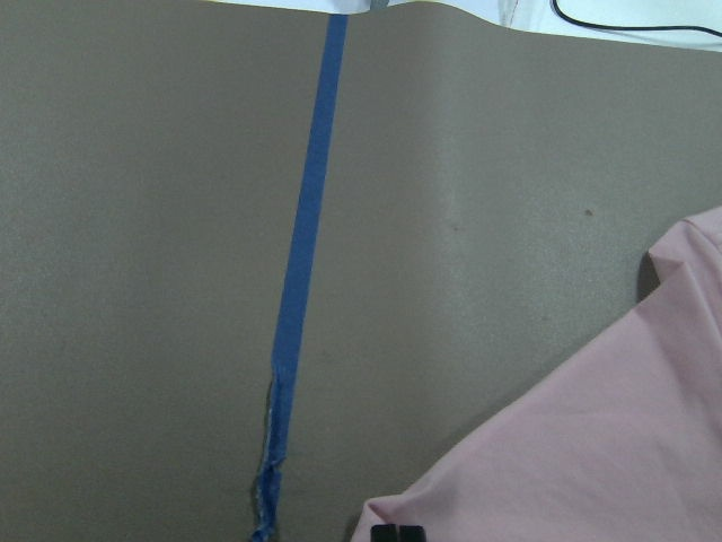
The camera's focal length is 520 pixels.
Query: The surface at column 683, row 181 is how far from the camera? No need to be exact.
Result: 24 cm
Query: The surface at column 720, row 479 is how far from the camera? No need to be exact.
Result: 18 cm
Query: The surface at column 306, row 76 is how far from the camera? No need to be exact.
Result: 26 cm
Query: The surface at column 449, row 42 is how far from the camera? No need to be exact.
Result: 28 cm
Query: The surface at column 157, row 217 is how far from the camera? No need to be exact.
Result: 22 cm
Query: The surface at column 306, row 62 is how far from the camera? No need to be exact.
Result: 27 cm
